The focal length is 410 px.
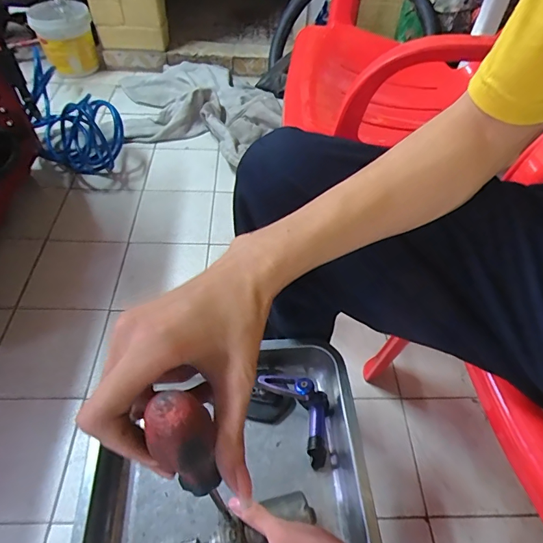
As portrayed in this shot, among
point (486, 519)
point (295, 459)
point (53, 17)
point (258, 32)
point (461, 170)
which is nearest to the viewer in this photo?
point (461, 170)

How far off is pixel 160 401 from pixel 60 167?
124.6cm

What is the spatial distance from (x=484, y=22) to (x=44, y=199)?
1.262m

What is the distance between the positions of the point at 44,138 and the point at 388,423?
1253 millimetres

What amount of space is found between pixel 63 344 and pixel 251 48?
1.421 m

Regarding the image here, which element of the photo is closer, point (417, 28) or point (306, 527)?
point (306, 527)

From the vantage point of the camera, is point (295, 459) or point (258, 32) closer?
point (295, 459)

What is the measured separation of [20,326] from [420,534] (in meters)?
0.853

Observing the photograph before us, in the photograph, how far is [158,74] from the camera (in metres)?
1.600

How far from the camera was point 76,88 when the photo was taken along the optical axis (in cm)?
155.0

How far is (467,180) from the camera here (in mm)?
325

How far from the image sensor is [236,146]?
1.190 meters

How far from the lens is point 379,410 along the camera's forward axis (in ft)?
2.586

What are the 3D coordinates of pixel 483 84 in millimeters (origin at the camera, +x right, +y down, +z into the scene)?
(157, -138, 302)

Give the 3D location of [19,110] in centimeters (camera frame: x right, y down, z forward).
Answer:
(-68.6, -44.0, 111.1)

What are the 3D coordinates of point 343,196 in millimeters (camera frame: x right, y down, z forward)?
(53, -56, 302)

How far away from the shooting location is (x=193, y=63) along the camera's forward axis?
1.582 m

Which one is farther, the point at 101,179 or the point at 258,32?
the point at 258,32

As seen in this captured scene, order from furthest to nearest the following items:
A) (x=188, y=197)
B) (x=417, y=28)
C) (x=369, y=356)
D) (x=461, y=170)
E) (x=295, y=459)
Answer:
(x=417, y=28) → (x=188, y=197) → (x=369, y=356) → (x=295, y=459) → (x=461, y=170)

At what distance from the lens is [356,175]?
32.3cm

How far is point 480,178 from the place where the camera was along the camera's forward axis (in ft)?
1.094

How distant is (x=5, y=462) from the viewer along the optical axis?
70.5cm

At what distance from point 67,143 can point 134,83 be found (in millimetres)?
520
